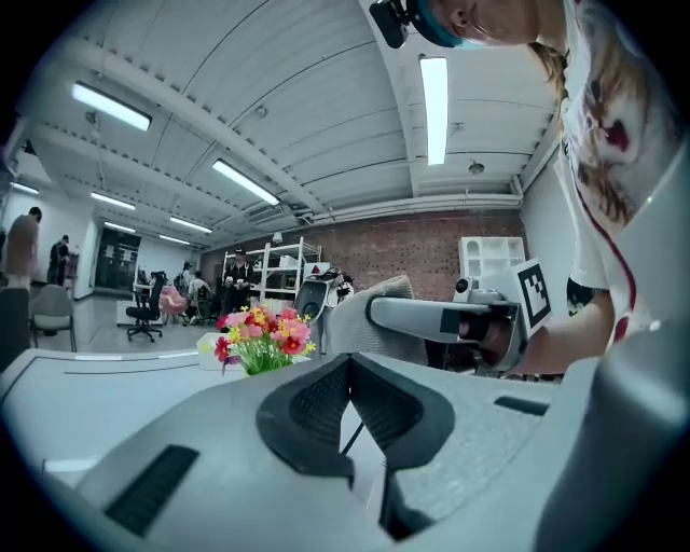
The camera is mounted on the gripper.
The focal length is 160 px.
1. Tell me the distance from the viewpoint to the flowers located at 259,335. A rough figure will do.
Measured from the camera, the flowers located at 259,335 is 21 cm away.
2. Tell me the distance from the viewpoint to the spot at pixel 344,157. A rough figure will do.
Measured from the camera, the spot at pixel 344,157 is 213 cm away.
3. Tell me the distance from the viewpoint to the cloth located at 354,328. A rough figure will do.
Measured from the camera, the cloth located at 354,328 is 15 cm away.
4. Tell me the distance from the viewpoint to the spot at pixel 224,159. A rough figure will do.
Measured from the camera, the spot at pixel 224,159 is 194 cm away.
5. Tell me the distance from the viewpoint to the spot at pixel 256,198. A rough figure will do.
Measured from the camera, the spot at pixel 256,198 is 321 cm away.
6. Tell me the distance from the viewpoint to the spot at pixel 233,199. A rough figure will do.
Measured from the camera, the spot at pixel 233,199 is 317 cm away.
